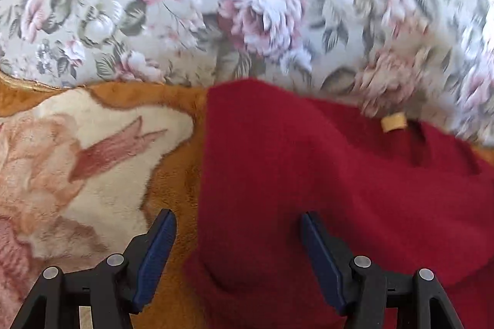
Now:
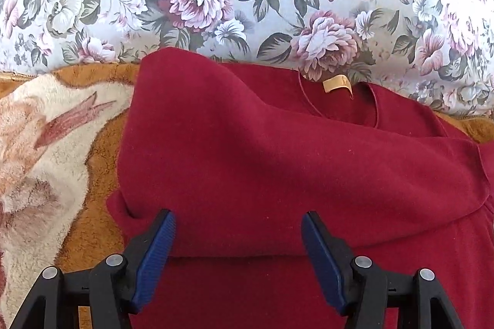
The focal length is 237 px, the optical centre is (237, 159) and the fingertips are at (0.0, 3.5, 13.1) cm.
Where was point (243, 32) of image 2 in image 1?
[310, 62]
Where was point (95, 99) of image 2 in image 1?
[141, 126]
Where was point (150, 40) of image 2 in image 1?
[205, 61]
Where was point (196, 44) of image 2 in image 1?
[257, 71]
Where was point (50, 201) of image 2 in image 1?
[98, 252]
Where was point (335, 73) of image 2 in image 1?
[390, 110]
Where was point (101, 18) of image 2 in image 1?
[147, 30]
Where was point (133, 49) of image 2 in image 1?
[183, 69]
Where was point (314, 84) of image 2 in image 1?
[371, 120]
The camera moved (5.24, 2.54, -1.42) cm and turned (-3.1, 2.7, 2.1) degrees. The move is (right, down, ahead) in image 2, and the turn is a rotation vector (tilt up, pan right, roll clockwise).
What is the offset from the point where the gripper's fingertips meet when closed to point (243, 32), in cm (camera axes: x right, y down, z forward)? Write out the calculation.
Same point in image 1: (310, 62)
Lens distortion: too large to triangulate
Depth ≈ 22.8 cm
Right of the camera ≈ 0.7 cm
Down from the camera ≈ -13.6 cm
From the fingertips = (right, down, depth) - fingertips = (0.7, -13.6, 22.8) - (0.0, 3.5, 13.1) = (0.7, -17.1, 9.7) cm
Between the fingers? no
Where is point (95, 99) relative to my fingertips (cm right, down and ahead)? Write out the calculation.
Same point in image 1: (141, 126)
Lens distortion: too large to triangulate
Depth ≈ 21.3 cm
Right of the camera ≈ -15.1 cm
Down from the camera ≈ -6.3 cm
From the fingertips = (right, down, depth) - fingertips = (-15.1, -6.3, 21.3) - (0.0, 3.5, 13.1) = (-15.1, -9.8, 8.2) cm
Between the fingers? no
